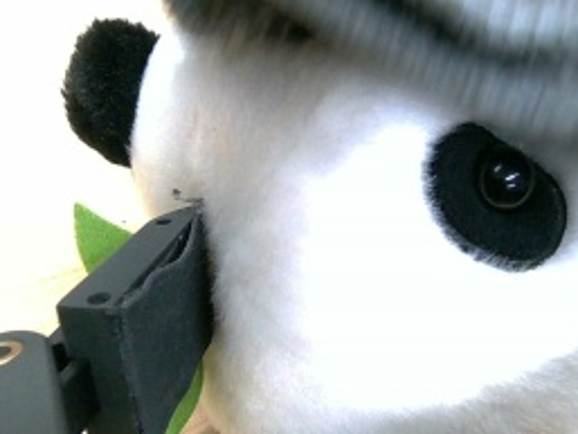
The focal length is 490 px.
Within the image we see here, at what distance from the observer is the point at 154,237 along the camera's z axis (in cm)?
8.4

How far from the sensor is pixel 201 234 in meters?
0.09

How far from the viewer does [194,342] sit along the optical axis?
87 mm

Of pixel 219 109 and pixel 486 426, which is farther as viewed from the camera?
pixel 219 109

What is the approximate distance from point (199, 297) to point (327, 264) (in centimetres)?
2.3

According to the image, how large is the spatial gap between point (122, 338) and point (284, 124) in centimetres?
4.3

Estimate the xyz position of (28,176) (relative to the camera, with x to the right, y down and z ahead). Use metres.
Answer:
(-0.086, -0.013, 0.177)

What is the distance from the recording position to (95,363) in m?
0.07

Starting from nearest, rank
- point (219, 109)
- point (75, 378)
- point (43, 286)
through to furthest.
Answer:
point (75, 378), point (219, 109), point (43, 286)

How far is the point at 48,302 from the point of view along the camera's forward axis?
14.9cm

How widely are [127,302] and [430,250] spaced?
4.6cm

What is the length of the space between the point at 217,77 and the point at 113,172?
97 mm

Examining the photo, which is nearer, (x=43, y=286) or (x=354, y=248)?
(x=354, y=248)

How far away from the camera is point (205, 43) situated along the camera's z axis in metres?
0.10

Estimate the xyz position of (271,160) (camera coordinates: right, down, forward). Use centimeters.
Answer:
(-0.3, -1.0, 9.0)

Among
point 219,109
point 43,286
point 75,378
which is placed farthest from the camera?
point 43,286

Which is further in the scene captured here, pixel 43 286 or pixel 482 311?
pixel 43 286

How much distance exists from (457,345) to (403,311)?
0.01 m

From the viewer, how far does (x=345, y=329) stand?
86 millimetres

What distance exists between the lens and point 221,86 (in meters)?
0.10

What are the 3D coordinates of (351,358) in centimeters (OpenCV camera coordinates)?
(1.1, 2.5, 8.6)

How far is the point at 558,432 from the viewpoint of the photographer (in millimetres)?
75
